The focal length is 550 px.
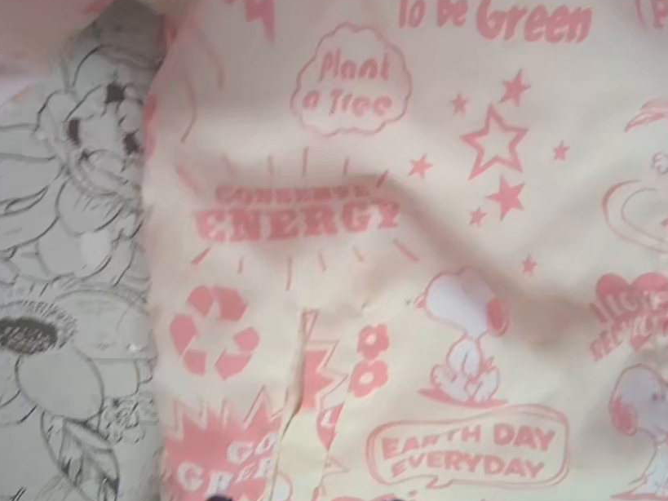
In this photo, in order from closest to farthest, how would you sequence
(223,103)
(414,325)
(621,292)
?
(223,103), (414,325), (621,292)

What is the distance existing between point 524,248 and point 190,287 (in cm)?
12.2

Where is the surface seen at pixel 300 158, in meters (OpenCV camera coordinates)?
(-0.012, -0.029, 0.184)

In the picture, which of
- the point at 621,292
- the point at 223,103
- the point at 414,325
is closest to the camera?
the point at 223,103

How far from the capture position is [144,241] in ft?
0.659

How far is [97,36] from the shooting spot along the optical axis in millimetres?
180

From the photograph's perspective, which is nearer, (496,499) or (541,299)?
(541,299)

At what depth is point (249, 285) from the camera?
183mm

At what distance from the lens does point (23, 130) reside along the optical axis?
0.609 ft

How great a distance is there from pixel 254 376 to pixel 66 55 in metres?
0.121

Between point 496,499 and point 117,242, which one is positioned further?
point 496,499

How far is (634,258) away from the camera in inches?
8.52

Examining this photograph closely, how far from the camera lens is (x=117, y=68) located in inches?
7.21

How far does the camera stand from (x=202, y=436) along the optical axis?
0.195m

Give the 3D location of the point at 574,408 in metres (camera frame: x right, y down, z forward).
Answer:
(0.094, 0.058, 0.223)

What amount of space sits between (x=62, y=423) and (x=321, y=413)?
105 mm

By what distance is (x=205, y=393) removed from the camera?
19.0 centimetres

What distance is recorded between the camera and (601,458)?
0.232 metres

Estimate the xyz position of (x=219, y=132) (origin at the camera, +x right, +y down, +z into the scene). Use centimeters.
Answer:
(-3.7, -3.6, 17.4)

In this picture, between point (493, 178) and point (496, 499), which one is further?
point (496, 499)

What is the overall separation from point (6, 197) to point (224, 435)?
11.1cm

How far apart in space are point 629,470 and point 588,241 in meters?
0.094

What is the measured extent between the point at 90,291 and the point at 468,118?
0.492ft
